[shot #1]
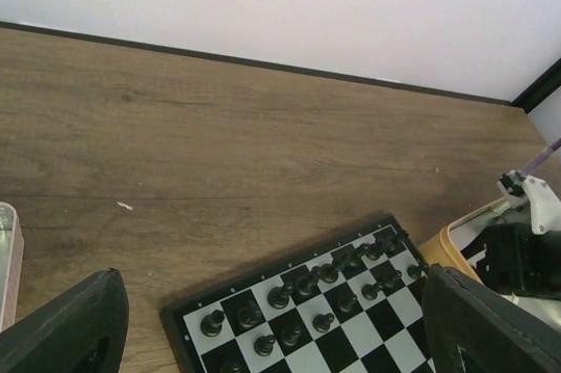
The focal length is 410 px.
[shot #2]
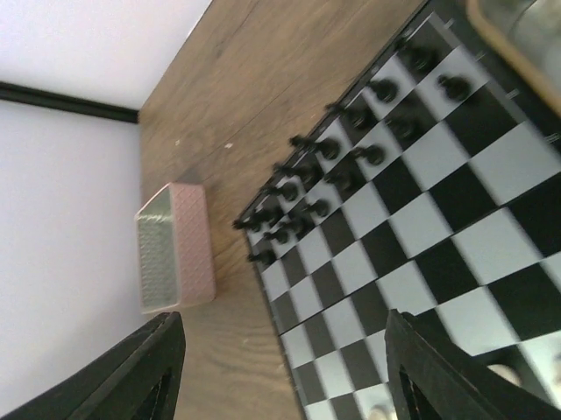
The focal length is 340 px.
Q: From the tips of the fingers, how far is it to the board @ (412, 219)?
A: The board @ (412, 219) is located 15.8 cm from the end effector's fingertips.
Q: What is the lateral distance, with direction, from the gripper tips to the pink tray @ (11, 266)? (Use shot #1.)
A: The side-to-side move that centers the gripper on the pink tray @ (11, 266) is 18.8 cm to the left.
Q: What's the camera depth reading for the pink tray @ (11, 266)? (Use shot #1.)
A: The camera sees the pink tray @ (11, 266) at a depth of 28.8 cm.
